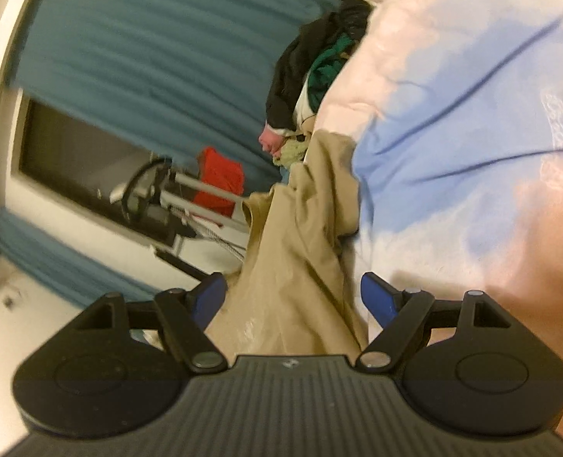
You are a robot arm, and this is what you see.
pixel (173, 61) observed depth: 121 centimeters
pixel (72, 162) depth estimate: 158 centimeters
closer to camera (pixel (122, 162) vs pixel (380, 268)): Pixel (380, 268)
distance from pixel (380, 268) to pixel (374, 218): 5 centimeters
lens-to-pixel (375, 182) distance: 24 centimeters
3D dist pixel (105, 109) to pixel (173, 61): 45 centimeters
